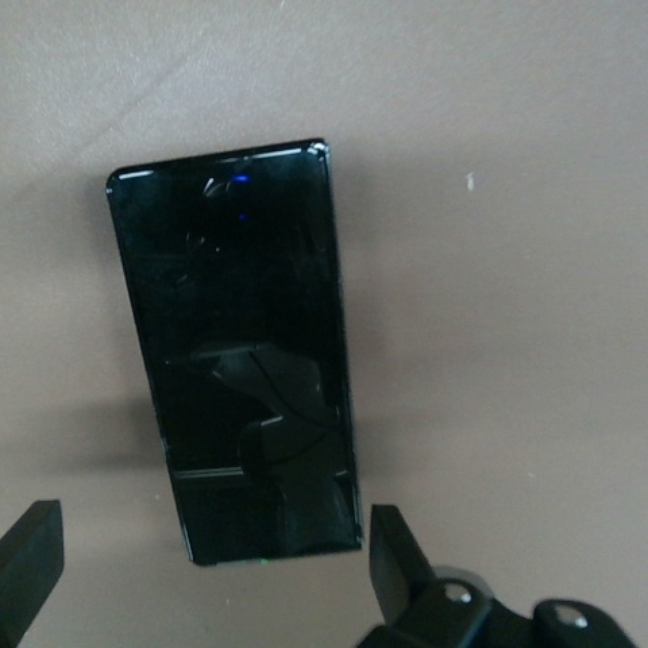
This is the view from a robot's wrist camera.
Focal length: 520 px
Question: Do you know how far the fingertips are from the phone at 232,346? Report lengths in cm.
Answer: 5.5cm

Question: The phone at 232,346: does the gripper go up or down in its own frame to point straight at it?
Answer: up

